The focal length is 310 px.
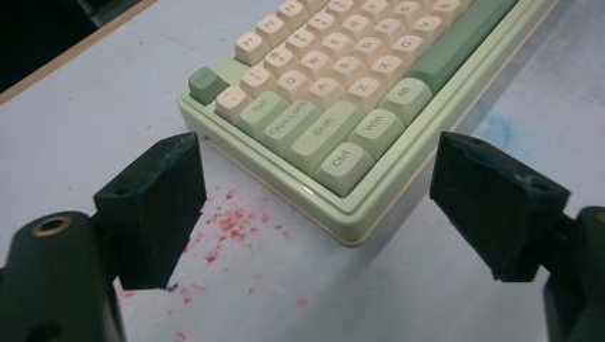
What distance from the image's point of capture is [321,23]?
0.19m

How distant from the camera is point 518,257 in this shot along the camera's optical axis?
7.2 centimetres

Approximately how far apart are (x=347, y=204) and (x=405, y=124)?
0.160ft

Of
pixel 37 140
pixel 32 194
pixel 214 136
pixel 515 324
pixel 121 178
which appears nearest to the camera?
pixel 121 178

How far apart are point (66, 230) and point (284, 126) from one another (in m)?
0.10

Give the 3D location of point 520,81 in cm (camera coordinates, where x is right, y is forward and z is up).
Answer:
(11.8, 16.7, 4.9)

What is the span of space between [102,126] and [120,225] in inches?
8.86

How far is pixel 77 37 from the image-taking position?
136.8cm

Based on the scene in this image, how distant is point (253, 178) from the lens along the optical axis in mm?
178

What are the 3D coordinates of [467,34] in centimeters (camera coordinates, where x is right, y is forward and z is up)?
(8.5, 15.8, 7.0)

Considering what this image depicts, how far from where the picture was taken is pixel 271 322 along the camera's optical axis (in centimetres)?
13.0

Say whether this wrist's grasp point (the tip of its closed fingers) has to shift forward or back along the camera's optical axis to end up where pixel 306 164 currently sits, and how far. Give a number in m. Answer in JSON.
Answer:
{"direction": "forward", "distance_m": 0.031}

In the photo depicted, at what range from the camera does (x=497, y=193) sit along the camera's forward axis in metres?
0.08

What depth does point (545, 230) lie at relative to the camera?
0.227 feet

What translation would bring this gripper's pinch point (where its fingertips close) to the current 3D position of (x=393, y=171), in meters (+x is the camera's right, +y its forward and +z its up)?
(0.034, 0.026, -0.005)

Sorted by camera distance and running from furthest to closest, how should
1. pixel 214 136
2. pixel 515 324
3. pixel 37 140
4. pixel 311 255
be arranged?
1. pixel 37 140
2. pixel 214 136
3. pixel 311 255
4. pixel 515 324

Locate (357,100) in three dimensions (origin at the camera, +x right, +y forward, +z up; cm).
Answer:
(2.6, 15.1, 3.5)

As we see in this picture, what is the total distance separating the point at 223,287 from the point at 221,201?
4.8 cm

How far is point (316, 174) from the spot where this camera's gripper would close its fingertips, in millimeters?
31

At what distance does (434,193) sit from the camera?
101 mm

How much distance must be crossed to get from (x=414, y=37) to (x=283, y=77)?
0.241ft

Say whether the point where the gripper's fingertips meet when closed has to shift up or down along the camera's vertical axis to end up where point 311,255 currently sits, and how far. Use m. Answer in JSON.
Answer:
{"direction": "down", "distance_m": 0.043}

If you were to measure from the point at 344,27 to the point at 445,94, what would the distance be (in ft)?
0.24

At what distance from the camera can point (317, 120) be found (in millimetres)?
149

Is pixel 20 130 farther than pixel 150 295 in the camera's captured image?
Yes

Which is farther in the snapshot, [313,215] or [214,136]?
[214,136]

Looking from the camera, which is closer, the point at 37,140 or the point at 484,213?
the point at 484,213
